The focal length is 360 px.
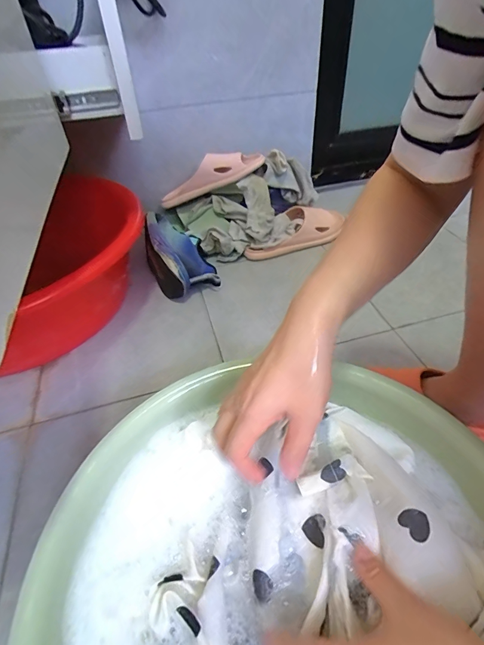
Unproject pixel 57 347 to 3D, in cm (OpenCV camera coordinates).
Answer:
(-30.6, 4.1, 59.6)

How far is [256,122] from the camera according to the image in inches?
35.10

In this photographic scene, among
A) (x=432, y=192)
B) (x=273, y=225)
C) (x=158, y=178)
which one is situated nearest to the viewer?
(x=432, y=192)

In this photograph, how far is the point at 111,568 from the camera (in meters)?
0.298

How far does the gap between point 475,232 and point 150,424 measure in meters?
0.352

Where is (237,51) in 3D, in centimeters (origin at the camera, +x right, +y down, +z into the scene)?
(-1.0, -59.4, 78.7)

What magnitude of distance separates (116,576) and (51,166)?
0.677 m

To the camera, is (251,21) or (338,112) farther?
(338,112)

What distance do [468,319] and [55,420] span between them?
0.562 metres

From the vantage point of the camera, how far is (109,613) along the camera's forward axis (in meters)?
0.279

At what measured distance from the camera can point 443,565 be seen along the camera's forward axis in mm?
265

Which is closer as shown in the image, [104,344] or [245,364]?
[245,364]

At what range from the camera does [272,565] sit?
296 millimetres

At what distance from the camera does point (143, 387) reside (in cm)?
56.2

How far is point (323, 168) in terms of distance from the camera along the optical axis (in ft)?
3.510

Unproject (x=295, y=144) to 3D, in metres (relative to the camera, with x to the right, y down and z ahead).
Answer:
(0.139, -0.462, 0.934)

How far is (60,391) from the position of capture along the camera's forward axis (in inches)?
22.35

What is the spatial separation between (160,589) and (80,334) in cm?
43.7

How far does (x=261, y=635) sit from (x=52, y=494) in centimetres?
31.4

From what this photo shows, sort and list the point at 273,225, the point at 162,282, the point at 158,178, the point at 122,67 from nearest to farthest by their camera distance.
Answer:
1. the point at 122,67
2. the point at 162,282
3. the point at 273,225
4. the point at 158,178

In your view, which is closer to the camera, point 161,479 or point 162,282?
point 161,479

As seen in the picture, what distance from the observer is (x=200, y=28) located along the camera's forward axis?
742 mm

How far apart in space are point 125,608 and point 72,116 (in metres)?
0.574
